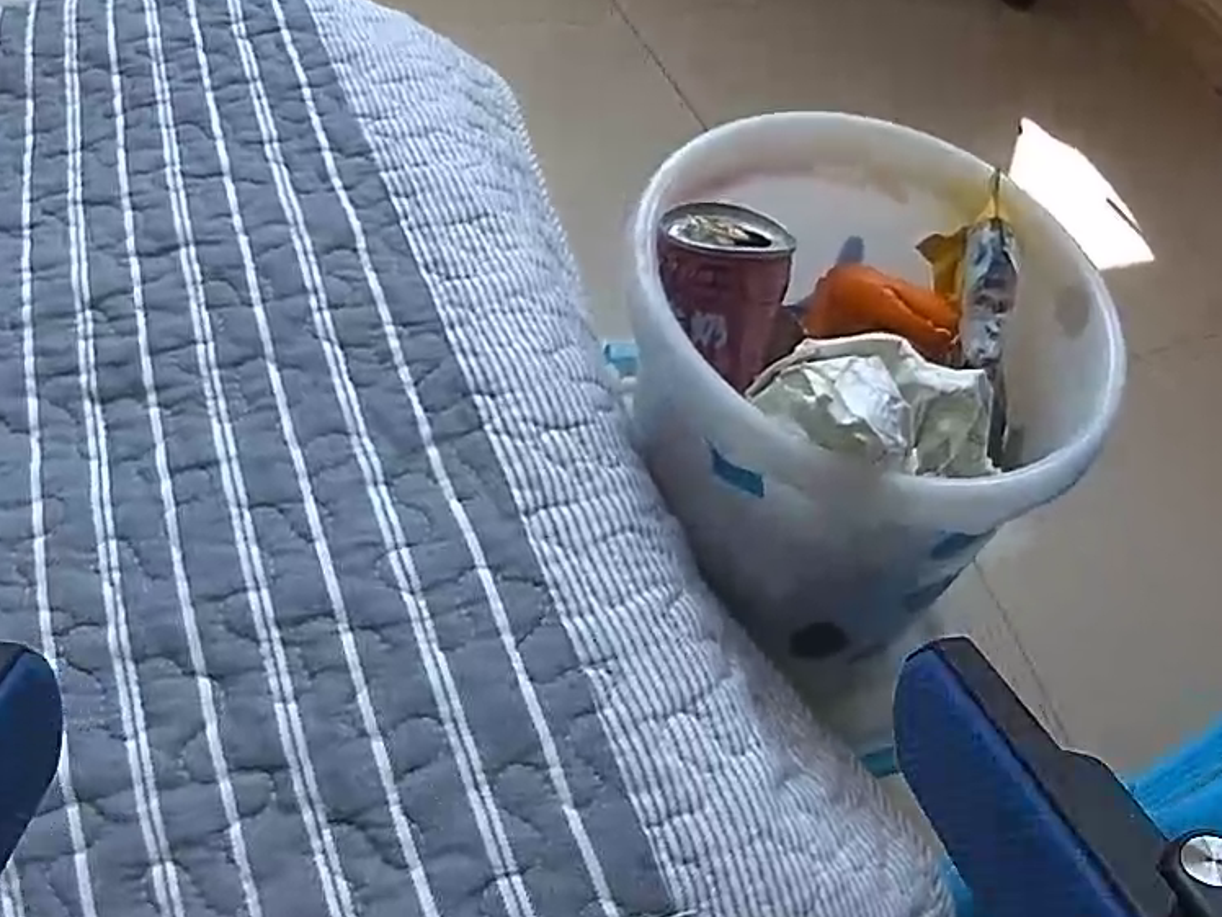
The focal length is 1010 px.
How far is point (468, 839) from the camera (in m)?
0.236
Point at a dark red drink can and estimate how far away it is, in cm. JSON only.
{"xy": [724, 278], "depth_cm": 31.7}
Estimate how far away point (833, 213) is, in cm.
41.5
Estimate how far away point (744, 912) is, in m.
0.229
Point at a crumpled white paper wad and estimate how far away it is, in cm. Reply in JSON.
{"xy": [868, 417], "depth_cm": 26.9}
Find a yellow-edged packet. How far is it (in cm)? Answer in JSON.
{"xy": [985, 270], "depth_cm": 33.0}
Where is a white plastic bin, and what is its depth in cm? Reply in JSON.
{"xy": [819, 540], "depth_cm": 31.3}
